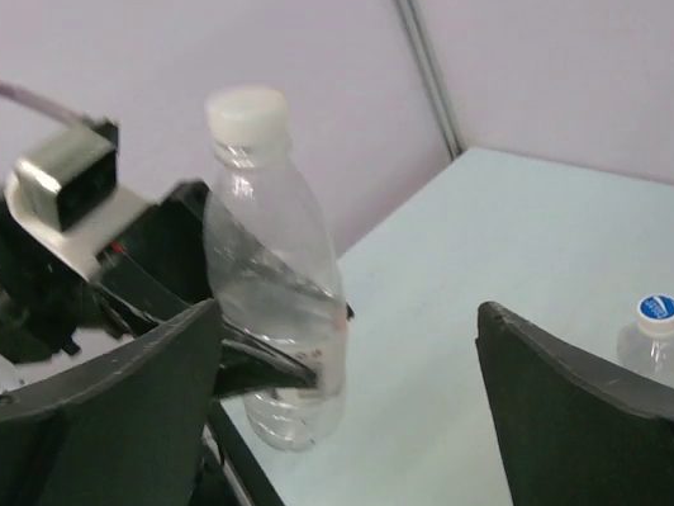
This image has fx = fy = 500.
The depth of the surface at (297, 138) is 0.893 meters.
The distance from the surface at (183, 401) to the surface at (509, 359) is 0.079 meters.
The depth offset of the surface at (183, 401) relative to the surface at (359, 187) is -0.880 meters.
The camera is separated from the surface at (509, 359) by 0.118 meters.
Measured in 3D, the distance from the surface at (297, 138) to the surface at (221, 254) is 0.692 meters.
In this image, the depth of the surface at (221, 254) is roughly 0.233 meters.
